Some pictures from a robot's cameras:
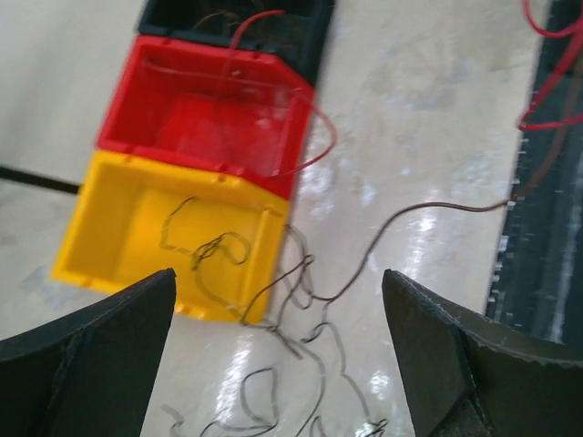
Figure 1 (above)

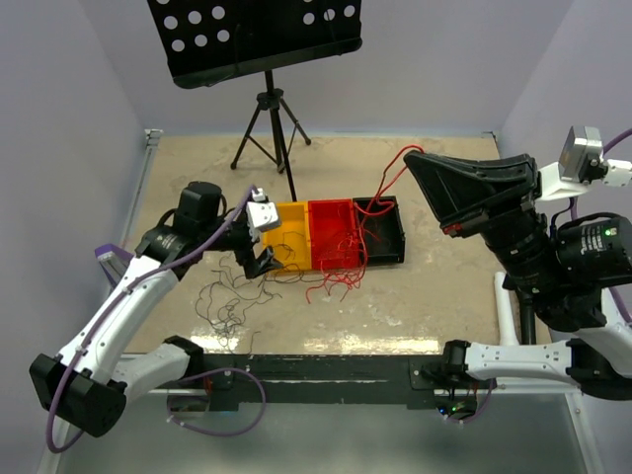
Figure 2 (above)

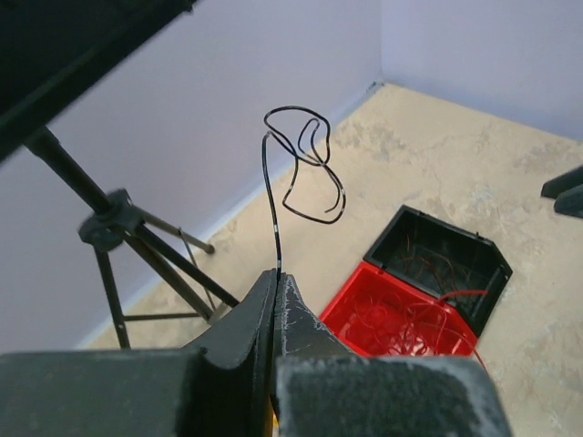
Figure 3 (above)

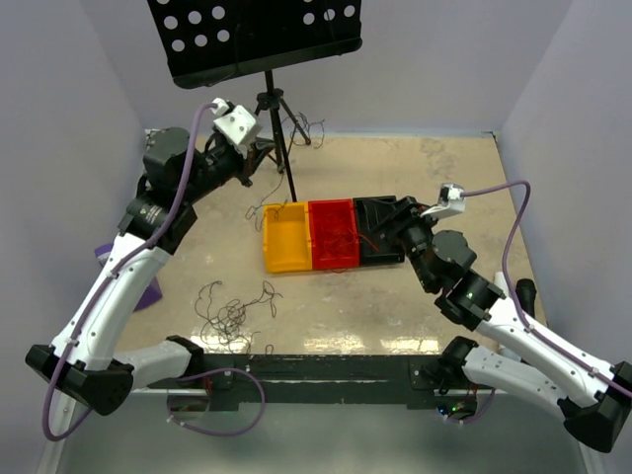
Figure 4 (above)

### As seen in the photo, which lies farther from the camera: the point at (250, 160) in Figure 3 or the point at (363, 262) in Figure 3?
The point at (250, 160) in Figure 3 is further.

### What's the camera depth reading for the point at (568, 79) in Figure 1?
0.387 m, roughly.

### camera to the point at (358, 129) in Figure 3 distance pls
Its depth is about 0.814 m.

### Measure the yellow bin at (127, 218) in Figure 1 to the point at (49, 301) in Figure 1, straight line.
Best guess: 0.120 m.

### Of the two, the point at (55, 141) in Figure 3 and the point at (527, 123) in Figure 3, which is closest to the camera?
Closer: the point at (55, 141) in Figure 3

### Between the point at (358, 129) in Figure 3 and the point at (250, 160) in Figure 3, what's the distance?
Roughly 0.264 m in a straight line.

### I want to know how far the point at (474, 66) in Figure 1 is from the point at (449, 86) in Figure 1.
It's about 0.040 m.

